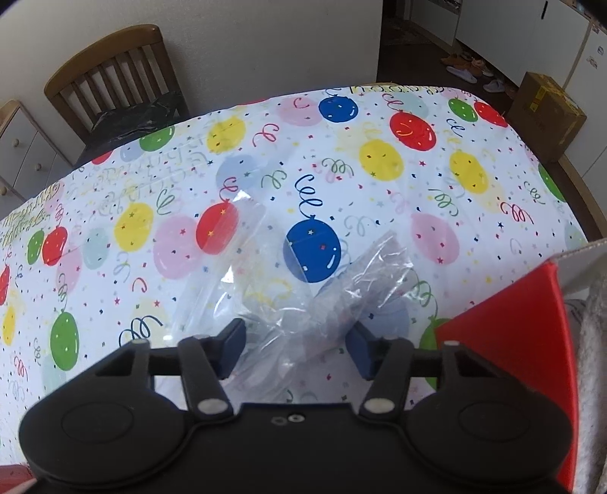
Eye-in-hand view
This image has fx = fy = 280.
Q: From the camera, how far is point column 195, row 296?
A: Close to 17.9 centimetres.
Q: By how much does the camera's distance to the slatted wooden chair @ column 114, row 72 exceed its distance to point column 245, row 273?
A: About 40.1 centimetres.
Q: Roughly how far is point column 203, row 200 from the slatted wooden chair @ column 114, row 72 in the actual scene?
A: Roughly 81.6 centimetres.
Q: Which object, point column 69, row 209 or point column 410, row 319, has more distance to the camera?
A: Looks like point column 69, row 209.
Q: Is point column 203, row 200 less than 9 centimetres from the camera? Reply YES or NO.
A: NO
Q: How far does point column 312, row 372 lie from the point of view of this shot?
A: About 15.6 centimetres.
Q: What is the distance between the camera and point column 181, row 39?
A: It's roughly 60.3 centimetres from the lens.
